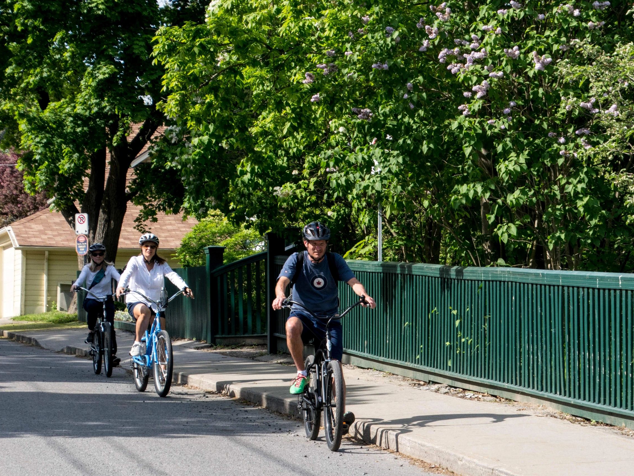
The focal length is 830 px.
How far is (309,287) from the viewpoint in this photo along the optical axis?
25.2ft

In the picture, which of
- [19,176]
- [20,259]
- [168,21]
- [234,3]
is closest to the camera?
[234,3]

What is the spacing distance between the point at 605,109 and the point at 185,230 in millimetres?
26074

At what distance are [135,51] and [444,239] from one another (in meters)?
11.0

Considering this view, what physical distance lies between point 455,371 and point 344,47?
4.27 m

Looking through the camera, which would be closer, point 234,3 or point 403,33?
point 403,33

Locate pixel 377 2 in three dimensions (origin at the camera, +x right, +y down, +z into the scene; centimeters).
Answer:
(71, -275, 970)

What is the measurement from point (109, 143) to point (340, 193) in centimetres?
1311

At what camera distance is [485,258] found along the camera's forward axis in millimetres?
11152

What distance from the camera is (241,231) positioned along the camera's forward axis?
21.3m

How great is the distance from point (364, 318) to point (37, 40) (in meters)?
13.6

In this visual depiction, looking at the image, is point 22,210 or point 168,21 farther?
point 22,210

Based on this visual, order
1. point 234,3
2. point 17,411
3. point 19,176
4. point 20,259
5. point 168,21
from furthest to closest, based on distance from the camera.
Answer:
point 19,176 > point 20,259 > point 168,21 > point 234,3 > point 17,411

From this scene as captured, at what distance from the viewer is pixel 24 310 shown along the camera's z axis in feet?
108

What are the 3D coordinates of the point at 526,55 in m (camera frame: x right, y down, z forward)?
(2.28, -1.98, 9.05)

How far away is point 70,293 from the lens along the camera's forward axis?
32047mm

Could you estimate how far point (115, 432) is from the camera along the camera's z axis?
298 inches

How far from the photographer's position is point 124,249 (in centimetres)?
3211

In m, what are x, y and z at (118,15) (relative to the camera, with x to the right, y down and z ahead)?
(-4.93, -5.53, 20.70)

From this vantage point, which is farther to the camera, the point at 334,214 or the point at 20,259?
the point at 20,259

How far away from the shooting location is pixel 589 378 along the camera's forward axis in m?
7.57

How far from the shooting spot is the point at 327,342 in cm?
732

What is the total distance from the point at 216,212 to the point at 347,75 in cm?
1532
